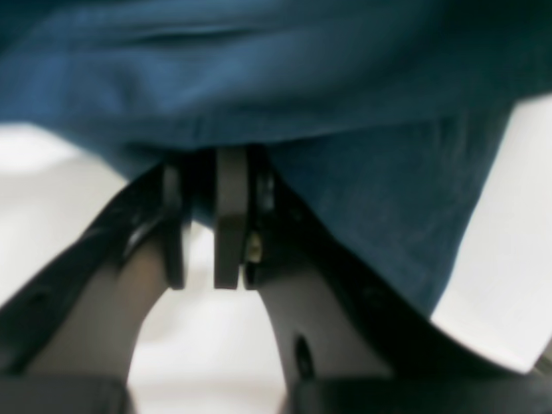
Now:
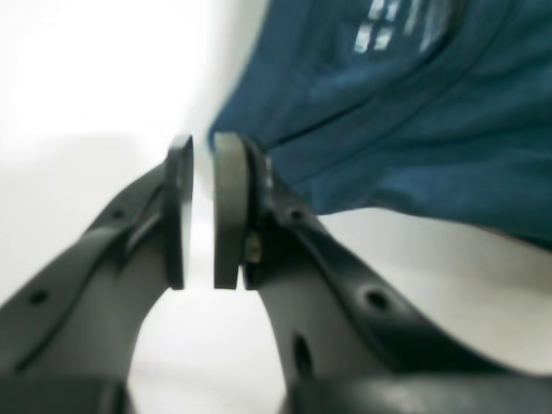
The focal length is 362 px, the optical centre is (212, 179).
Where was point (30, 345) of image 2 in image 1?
on the gripper
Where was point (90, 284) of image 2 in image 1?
on the gripper
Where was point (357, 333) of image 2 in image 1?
on the gripper
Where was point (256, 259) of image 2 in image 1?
on the gripper
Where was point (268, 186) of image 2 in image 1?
on the gripper
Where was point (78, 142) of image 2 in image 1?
out of view
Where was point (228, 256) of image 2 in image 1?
on the gripper
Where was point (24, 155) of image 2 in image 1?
out of view
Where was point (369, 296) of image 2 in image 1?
on the gripper
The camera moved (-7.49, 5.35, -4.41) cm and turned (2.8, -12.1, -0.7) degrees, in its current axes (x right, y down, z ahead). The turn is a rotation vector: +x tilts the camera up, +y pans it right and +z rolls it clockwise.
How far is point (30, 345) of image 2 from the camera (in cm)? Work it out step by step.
In image 1: it moves with the camera, so can't triangulate
Estimated depth ≈ 5.0 cm
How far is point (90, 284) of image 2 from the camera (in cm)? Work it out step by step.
In image 1: it moves with the camera, so can't triangulate
Estimated depth ≈ 6.3 cm
